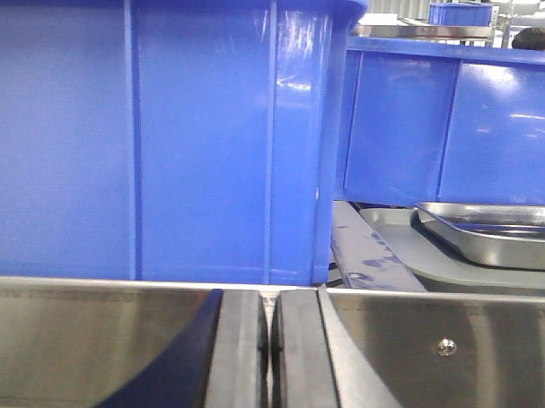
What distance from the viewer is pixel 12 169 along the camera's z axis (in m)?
0.232

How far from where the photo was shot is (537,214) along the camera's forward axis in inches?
19.46

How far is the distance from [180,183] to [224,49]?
74mm

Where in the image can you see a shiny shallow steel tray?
(497, 233)

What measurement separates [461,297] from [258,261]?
10.3 centimetres

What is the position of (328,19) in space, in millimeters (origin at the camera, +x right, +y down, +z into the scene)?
(27, -91, 215)

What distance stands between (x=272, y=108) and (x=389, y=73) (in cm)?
28.4

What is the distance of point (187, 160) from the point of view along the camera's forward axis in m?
0.226

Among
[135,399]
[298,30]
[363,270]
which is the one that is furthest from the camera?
[363,270]

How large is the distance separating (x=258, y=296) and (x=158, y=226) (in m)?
0.138

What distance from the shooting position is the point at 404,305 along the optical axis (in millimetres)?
228

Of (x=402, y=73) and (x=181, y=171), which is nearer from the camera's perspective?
(x=181, y=171)

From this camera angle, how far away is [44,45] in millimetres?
212

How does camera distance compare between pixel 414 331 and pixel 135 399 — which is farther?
pixel 414 331

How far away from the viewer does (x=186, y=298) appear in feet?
0.806

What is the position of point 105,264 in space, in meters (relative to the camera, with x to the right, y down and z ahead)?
(-0.087, 0.031, 0.232)

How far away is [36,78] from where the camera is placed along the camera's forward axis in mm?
216

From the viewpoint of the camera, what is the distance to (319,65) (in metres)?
0.232
